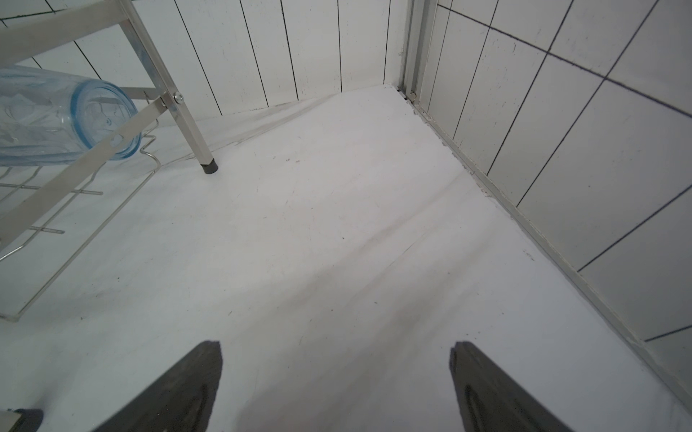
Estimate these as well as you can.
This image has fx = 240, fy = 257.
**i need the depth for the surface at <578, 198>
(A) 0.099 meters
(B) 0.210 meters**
(B)

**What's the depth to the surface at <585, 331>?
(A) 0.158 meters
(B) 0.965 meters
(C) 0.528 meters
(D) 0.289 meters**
(A)

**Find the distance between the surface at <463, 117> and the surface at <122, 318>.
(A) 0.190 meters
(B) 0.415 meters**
(B)

